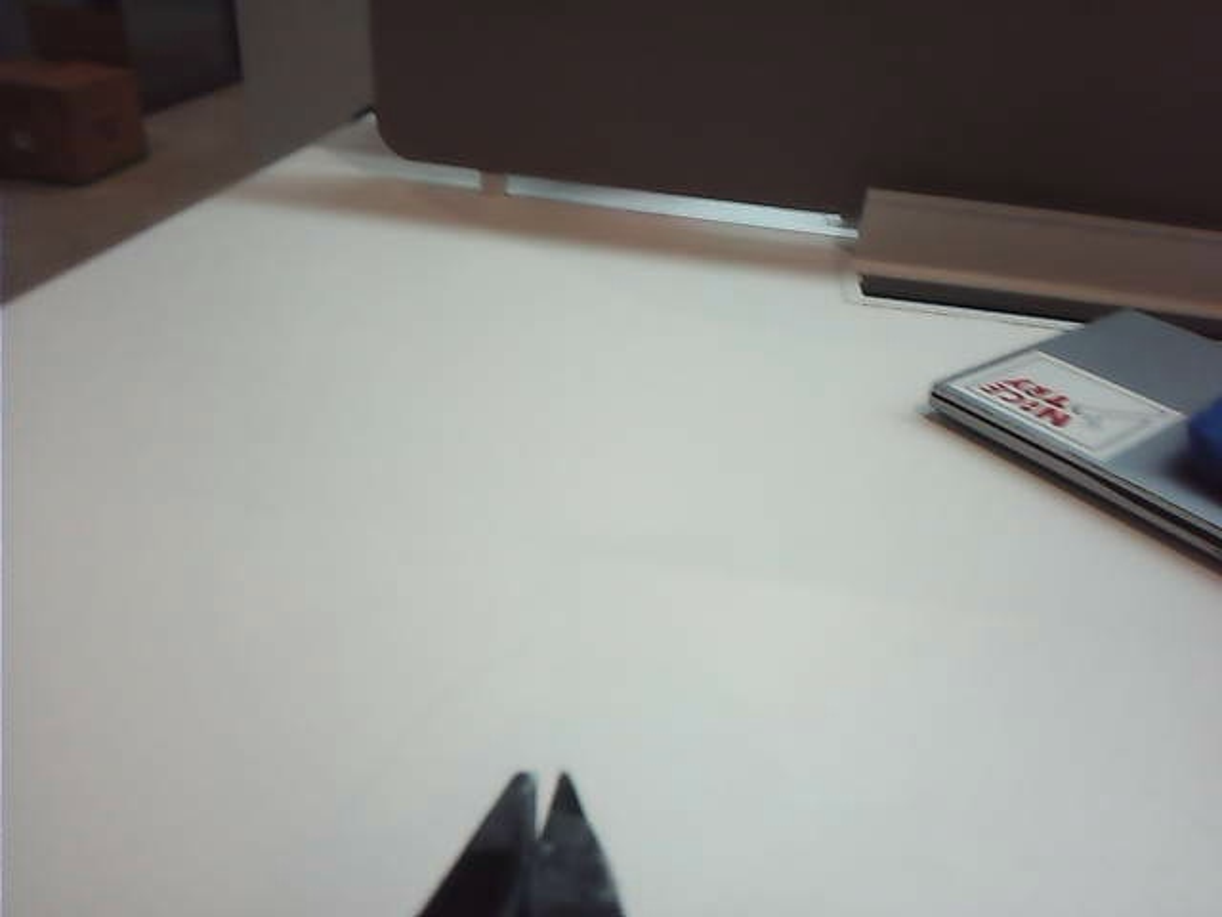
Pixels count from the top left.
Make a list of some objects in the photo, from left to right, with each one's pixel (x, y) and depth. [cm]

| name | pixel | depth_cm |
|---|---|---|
| dark desk divider panel | [306, 63] | 220.7 |
| gray laptop | [1106, 405] | 47.5 |
| dark desk divider panel | [1114, 107] | 65.0 |

